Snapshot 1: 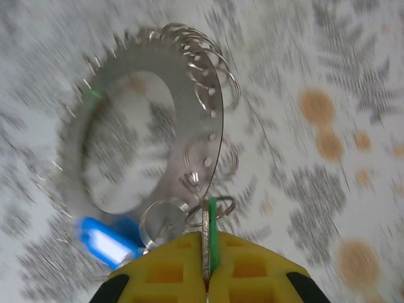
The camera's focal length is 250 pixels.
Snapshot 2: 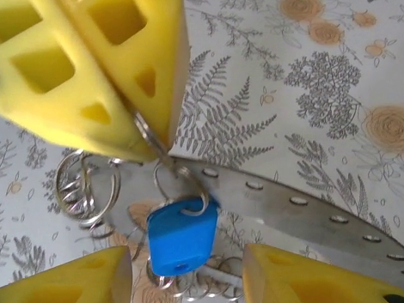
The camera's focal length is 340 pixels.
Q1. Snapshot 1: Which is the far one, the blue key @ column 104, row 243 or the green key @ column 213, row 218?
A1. the blue key

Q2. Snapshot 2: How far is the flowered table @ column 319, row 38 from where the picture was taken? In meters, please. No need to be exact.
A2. approximately 0.29 m

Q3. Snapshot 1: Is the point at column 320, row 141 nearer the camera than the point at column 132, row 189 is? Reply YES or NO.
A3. NO

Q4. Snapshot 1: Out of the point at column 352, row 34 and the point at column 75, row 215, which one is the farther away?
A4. the point at column 352, row 34

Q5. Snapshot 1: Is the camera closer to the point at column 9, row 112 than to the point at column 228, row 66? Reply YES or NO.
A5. YES

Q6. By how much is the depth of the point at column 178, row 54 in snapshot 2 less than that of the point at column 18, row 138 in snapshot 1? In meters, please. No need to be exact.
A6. 0.11 m

